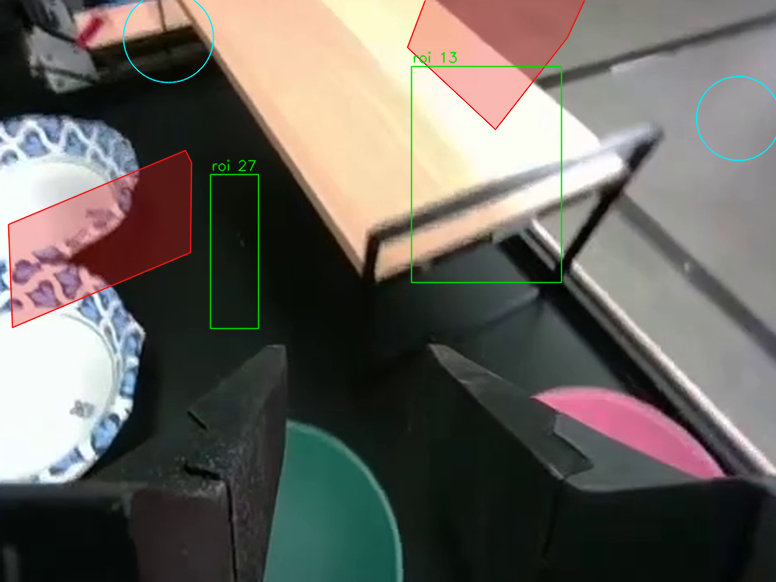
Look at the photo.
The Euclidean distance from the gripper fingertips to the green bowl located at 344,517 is 24.2 cm.
